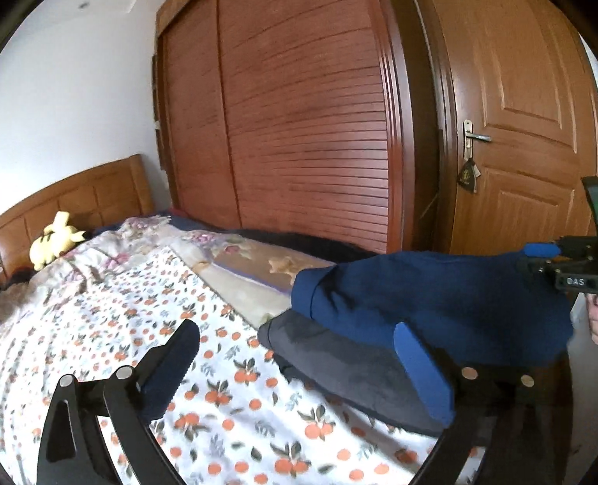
Q1. distance between the louvred wardrobe at 298,129 and the spot at 104,198? If something is missing from the image, reply 'missing'.
A1. 152.6 centimetres

Q2. Give a pixel on an orange-fruit print cover, and its distance along the optical axis in centimetres. If something is missing from the image, reply 'missing'.
A2. 240,420, 28.1 centimetres

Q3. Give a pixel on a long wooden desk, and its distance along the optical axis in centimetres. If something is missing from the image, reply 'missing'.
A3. missing

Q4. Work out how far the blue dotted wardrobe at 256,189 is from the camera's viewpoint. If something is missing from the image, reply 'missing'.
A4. missing

